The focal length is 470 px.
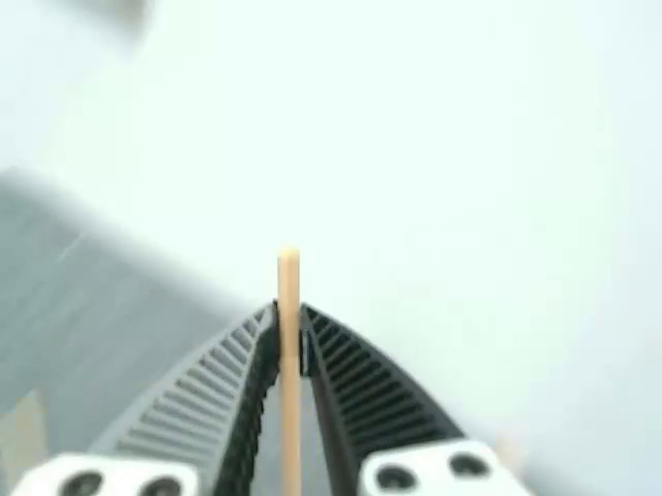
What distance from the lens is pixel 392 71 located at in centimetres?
39.5

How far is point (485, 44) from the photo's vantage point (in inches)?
14.56

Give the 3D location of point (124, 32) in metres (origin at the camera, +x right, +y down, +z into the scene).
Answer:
(-0.187, -0.199, 0.430)

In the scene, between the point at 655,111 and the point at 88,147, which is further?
the point at 88,147

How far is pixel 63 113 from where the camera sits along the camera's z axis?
1.597 feet

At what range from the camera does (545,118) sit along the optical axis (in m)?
0.380

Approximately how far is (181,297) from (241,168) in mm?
148

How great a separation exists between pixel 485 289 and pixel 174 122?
0.350 meters

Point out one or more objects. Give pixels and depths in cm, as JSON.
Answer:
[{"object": "chopstick", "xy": [289, 274], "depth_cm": 12.9}]

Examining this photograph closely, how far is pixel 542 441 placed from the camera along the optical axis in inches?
20.98

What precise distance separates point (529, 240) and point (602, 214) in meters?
0.062

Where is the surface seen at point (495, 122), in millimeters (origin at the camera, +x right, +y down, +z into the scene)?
(140, -107, 393)

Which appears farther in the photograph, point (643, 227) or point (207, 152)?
point (207, 152)

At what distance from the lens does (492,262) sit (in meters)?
0.450

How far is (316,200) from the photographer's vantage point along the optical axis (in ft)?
1.543

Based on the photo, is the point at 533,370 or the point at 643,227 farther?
the point at 533,370

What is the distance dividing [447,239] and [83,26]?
0.397 m

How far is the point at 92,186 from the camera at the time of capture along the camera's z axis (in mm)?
527
